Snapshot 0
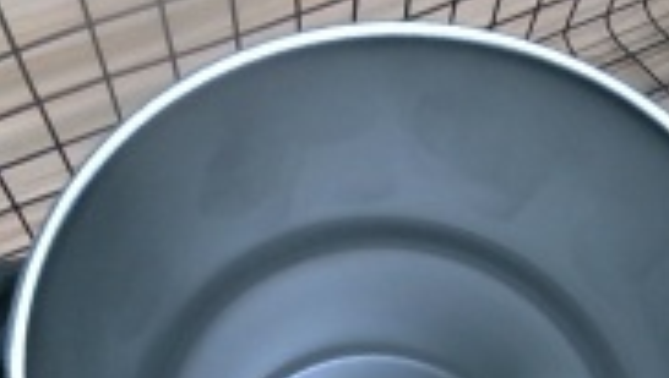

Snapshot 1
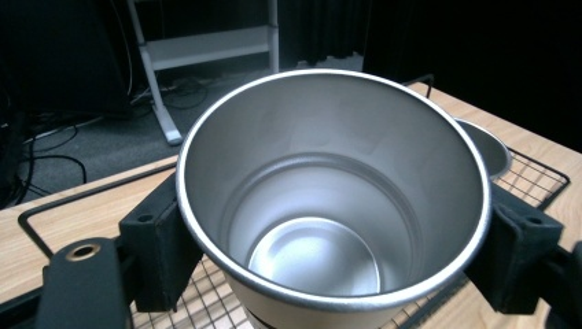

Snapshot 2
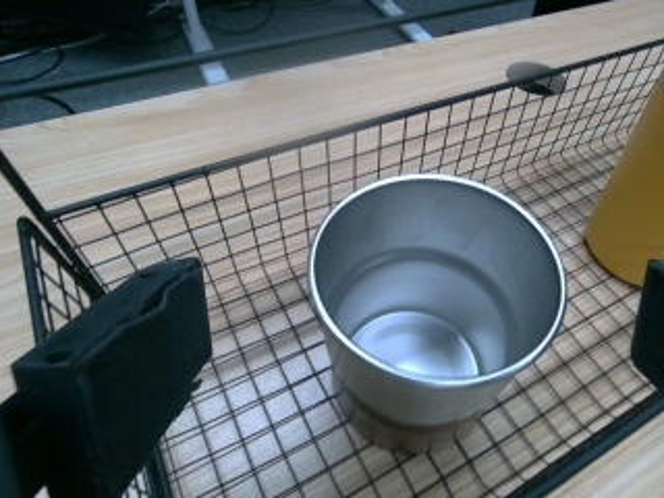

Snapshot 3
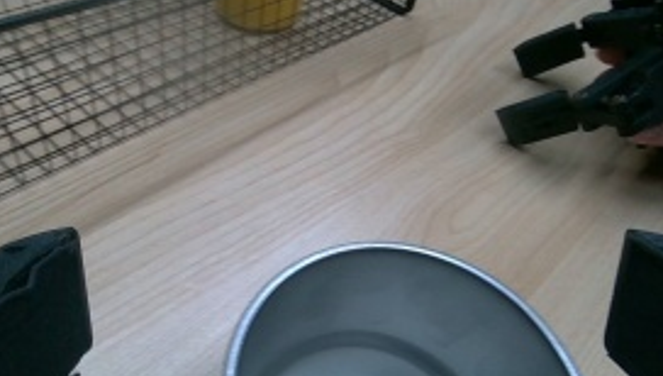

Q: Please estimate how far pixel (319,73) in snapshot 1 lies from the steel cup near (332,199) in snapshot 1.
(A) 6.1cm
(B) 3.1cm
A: (A) 6.1cm
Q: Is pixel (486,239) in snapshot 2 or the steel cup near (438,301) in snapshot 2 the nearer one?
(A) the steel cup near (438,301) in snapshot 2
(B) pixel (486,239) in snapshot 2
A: (B) pixel (486,239) in snapshot 2
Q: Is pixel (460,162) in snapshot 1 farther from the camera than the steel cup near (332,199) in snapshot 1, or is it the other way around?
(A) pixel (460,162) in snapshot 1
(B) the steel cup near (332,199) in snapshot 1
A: (B) the steel cup near (332,199) in snapshot 1
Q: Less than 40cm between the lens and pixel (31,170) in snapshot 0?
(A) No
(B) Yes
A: (B) Yes
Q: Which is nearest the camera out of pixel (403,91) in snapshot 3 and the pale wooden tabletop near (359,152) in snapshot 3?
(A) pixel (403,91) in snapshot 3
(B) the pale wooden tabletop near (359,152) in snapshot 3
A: (B) the pale wooden tabletop near (359,152) in snapshot 3
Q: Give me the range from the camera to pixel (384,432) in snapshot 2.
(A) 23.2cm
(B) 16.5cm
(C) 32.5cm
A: (B) 16.5cm
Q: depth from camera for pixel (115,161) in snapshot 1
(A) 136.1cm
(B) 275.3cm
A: (A) 136.1cm
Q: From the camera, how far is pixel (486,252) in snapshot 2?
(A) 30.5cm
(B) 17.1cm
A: (B) 17.1cm
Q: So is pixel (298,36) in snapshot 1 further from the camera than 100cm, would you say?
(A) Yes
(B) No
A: (A) Yes
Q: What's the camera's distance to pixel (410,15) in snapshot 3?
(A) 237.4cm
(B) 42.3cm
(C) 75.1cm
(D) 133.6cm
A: (B) 42.3cm
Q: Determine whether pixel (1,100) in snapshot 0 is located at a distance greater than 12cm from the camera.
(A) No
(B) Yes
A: (B) Yes
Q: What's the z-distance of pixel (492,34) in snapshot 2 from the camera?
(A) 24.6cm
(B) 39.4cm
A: (B) 39.4cm
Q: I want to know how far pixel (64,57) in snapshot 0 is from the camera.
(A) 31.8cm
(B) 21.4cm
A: (B) 21.4cm
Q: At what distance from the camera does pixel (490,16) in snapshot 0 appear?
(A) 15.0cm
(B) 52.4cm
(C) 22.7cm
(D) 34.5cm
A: (C) 22.7cm
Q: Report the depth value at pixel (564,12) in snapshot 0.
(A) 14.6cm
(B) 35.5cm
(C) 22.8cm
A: (C) 22.8cm
